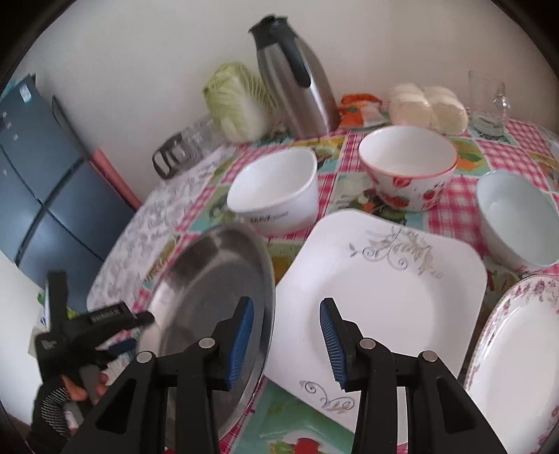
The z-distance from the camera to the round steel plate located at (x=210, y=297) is 21.4 cm.
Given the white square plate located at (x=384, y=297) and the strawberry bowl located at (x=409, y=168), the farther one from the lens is the strawberry bowl.
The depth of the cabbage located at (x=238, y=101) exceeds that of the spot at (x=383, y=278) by 20.8 cm.
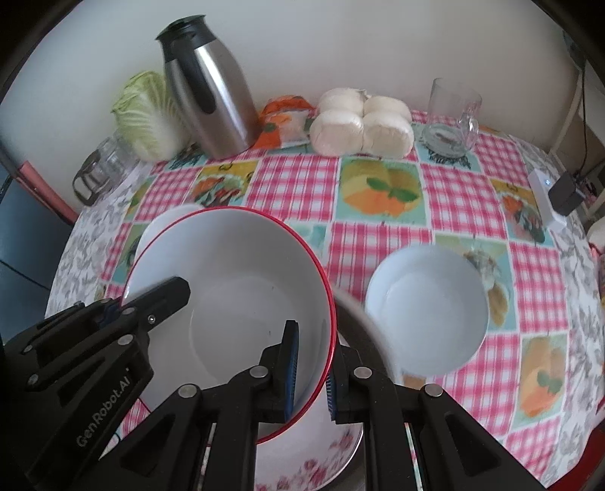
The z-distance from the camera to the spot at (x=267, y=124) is 31.8 cm.
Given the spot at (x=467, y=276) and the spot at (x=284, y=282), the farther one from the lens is the spot at (x=467, y=276).
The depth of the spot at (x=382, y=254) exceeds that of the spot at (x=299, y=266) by 13.8 cm.
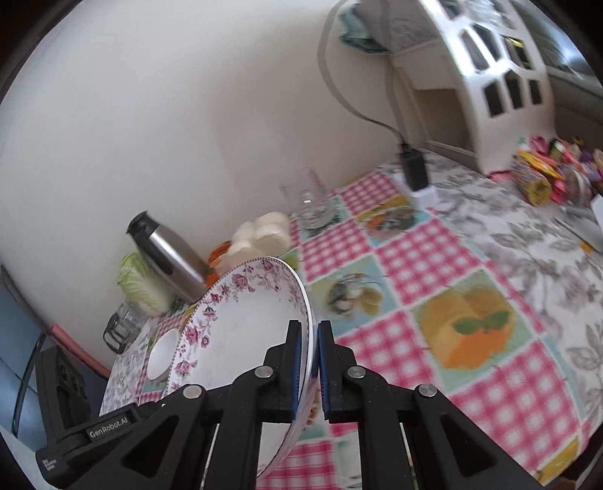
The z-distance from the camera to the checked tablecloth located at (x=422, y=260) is 29.5 cm.
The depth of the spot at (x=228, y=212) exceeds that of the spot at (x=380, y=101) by 15.4 cm.
